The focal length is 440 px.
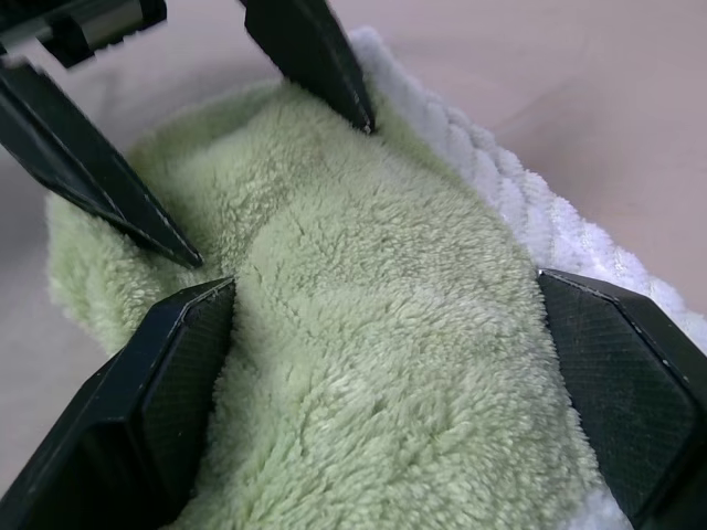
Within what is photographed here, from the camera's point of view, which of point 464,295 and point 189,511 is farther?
point 464,295

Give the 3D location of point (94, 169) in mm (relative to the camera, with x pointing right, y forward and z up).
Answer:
(-50, 86, 19)

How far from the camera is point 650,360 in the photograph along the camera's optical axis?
6.3cm

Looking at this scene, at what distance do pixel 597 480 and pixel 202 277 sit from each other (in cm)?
8.4

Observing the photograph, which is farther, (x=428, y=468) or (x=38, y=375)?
(x=38, y=375)

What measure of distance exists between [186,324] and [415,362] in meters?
0.039

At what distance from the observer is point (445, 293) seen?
8.6cm

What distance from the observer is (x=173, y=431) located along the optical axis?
0.209 ft

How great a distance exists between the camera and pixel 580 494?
0.069 metres

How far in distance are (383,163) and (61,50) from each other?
0.307 ft

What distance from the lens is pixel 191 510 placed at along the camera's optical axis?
0.063m

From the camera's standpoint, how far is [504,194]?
0.111 m

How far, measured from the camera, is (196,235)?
0.100 metres

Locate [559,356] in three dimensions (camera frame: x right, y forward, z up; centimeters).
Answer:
(4.1, 8.4, -1.8)

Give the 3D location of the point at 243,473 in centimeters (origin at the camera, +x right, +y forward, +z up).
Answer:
(-1.6, 6.6, -3.2)

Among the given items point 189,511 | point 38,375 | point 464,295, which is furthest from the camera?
point 38,375

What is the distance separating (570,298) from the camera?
3.24 inches

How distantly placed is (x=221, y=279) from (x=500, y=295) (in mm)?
58

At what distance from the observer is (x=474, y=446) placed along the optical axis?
6.7cm

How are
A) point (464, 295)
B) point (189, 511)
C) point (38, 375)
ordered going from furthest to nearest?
point (38, 375) > point (464, 295) > point (189, 511)

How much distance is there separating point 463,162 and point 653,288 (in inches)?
2.11

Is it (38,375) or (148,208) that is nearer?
(148,208)
